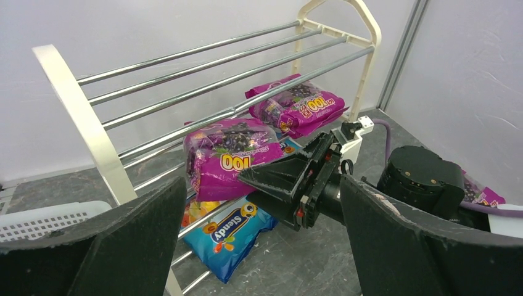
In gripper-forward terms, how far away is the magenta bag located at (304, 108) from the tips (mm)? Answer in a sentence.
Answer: In the gripper's forward direction, the gap from the tips to the magenta bag located at (304, 108) measures 292 mm.
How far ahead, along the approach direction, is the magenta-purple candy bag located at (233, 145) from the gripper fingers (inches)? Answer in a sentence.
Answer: Moving straight along its axis, the tool tip reaches the level of the magenta-purple candy bag located at (233, 145) after 7.0 in.
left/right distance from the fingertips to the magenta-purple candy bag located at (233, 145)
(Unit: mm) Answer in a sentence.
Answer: Taken left-right from the claw, the magenta-purple candy bag located at (233, 145) is located 45 mm to the left.
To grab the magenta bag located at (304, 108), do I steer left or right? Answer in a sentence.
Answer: To line up with the magenta bag located at (304, 108), the gripper must shift right.
